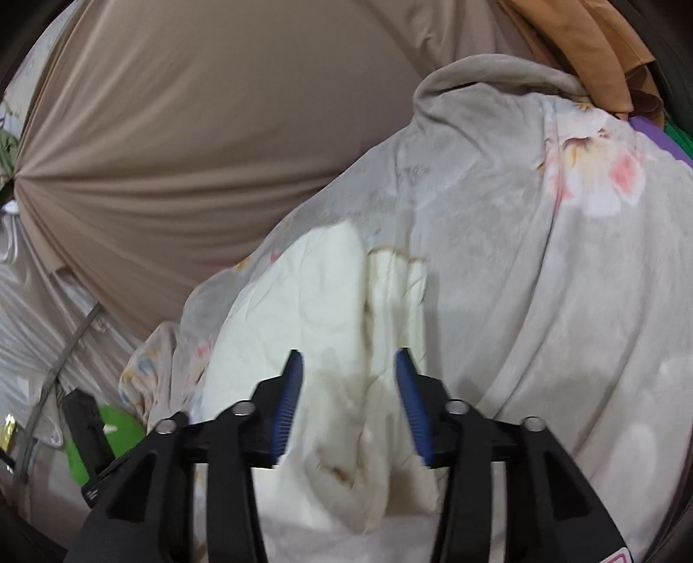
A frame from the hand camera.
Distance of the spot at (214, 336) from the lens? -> The z-distance from the camera to the spot at (214, 336) is 0.651 metres.
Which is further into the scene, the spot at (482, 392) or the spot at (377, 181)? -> In this photo, of the spot at (482, 392) and the spot at (377, 181), the more distant one is the spot at (377, 181).
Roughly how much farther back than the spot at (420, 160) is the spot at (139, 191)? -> Along the depth axis, the spot at (139, 191) lies beyond the spot at (420, 160) by 0.131 metres.
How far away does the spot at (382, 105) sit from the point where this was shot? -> Looking through the camera, the spot at (382, 105) is about 0.497 metres away.
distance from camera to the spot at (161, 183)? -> The camera is separated from the spot at (161, 183) by 0.541 metres.
